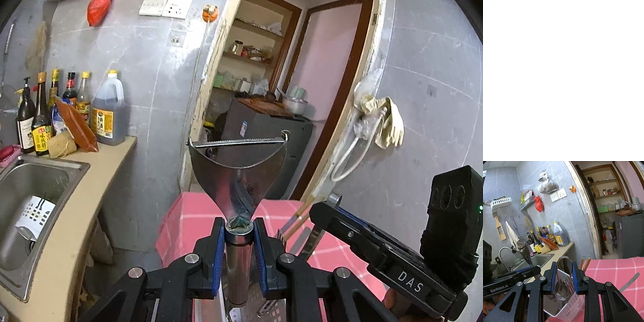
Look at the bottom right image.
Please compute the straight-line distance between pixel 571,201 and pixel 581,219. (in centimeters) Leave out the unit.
18.6
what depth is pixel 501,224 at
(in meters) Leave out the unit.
0.621
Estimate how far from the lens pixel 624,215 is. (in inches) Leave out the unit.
27.6
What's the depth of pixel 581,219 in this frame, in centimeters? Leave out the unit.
65.8
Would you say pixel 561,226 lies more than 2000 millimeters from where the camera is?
No
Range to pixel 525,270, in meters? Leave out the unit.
0.129
